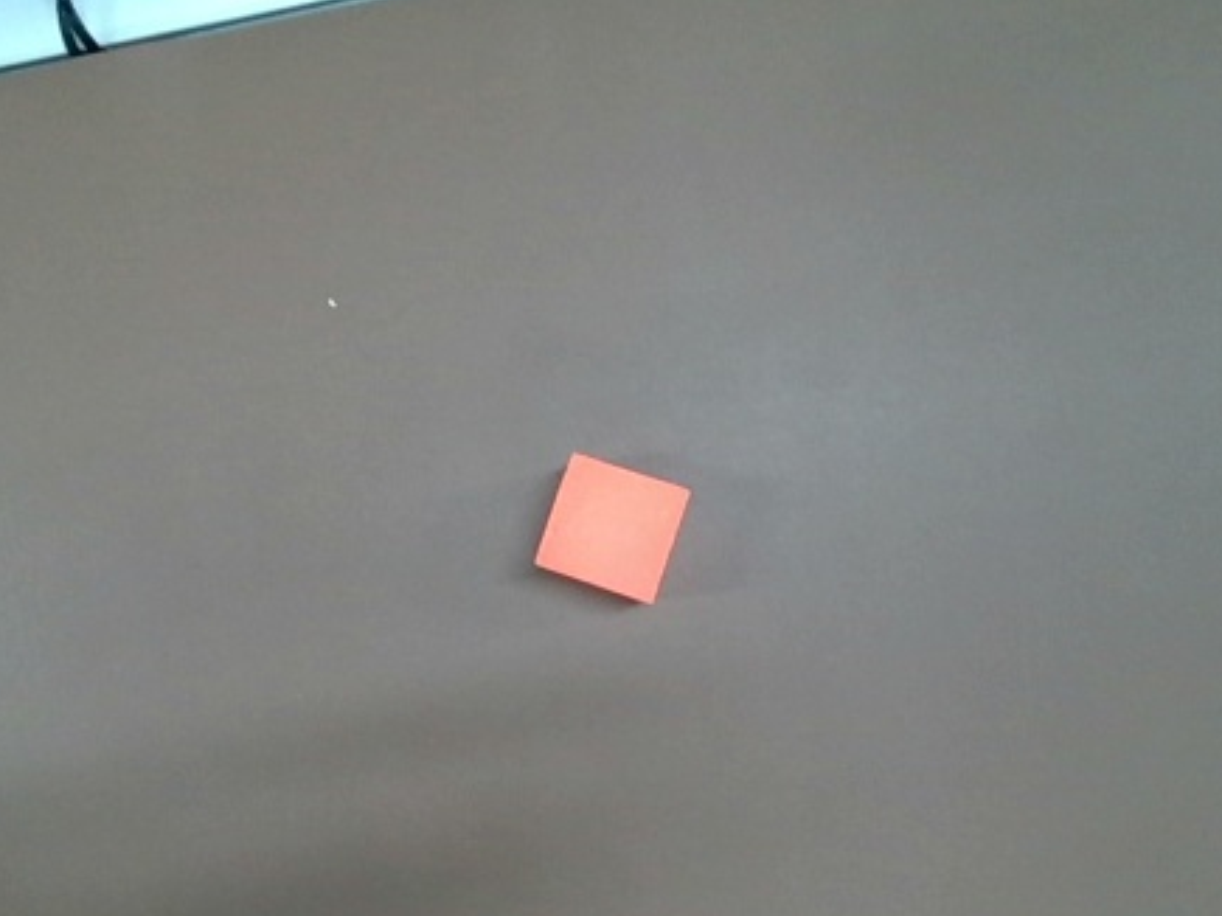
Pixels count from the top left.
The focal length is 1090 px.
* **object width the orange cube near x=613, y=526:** 6.5 centimetres
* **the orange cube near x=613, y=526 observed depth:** 54.0 centimetres
